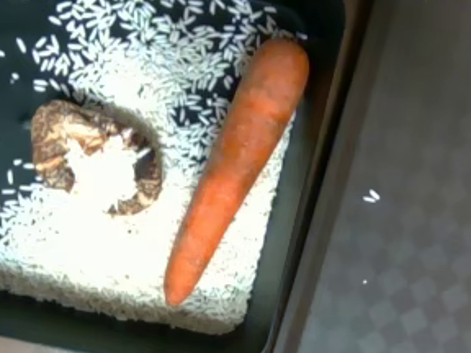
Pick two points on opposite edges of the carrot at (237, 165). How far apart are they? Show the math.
Real size: about 13.1 cm
Edge pixels: (178, 305), (290, 42)
Size in the image = sqrt((290 - 178)^2 + (305 - 42)^2) = 286 px
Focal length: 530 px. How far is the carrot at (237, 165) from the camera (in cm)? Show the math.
Depth = focal length * real size / size in the image = 530 * 13.1 / 286 = 24.3 cm
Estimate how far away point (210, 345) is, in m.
0.261
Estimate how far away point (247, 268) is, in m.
0.267
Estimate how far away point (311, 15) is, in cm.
25.2
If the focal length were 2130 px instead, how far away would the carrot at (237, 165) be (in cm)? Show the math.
Depth = focal length * real size / size in the image = 2130 * 13.1 / 286 = 97.6 cm
